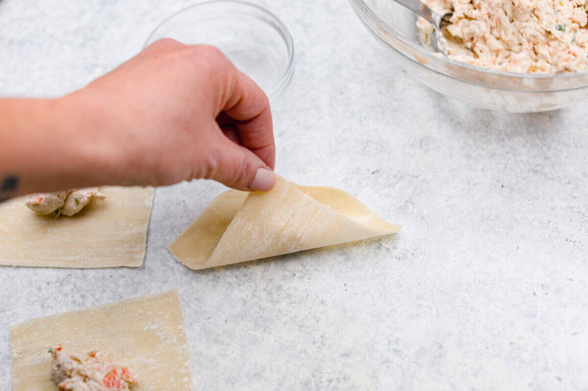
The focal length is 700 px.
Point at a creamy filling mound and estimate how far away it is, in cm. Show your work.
Pixel: (63, 201)
Edges: (27, 206), (105, 195)
Size in pixels = √((105 - 27)² + (206 - 195)²) = 79 px
Real size ≈ 4.3 cm
Distance from the camera = focal length · real size / size in pixels = 700 · 4.3 / 79 = 38.1 cm
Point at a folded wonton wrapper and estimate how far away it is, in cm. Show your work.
Pixel: (273, 224)
Edges: (167, 246), (399, 226)
Size in pixels = √((399 - 167)² + (246 - 226)²) = 233 px
Real size ≈ 11.7 cm
Distance from the camera = focal length · real size / size in pixels = 700 · 11.7 / 233 = 35.2 cm
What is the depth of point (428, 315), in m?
0.341
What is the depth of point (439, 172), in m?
0.379
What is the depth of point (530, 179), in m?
0.371
